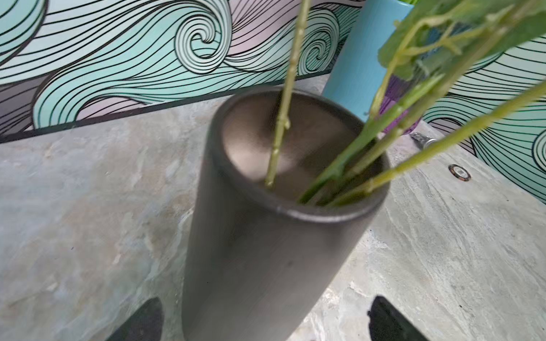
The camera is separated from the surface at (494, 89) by 0.542m.
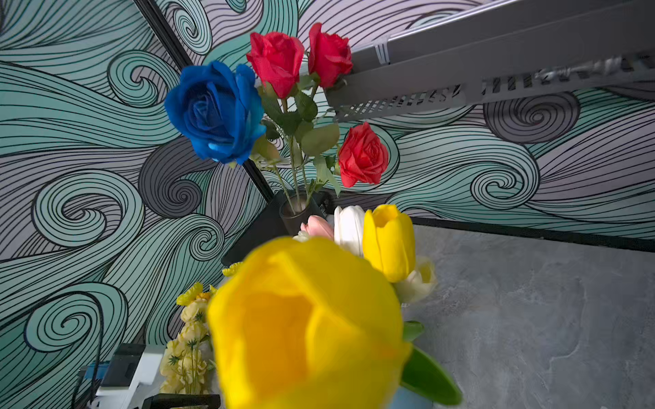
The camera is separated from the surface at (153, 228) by 0.568m.
